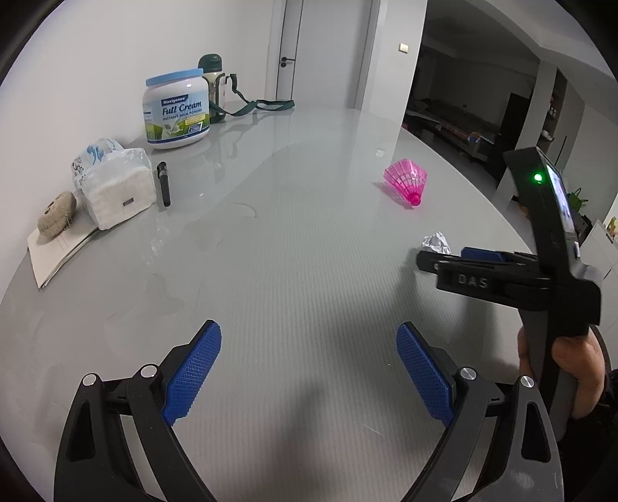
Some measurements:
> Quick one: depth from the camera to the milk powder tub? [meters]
0.322 m
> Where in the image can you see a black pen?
(164, 184)
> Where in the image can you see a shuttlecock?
(408, 182)
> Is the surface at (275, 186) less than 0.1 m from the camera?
Nope
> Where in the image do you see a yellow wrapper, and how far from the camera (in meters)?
No yellow wrapper in view
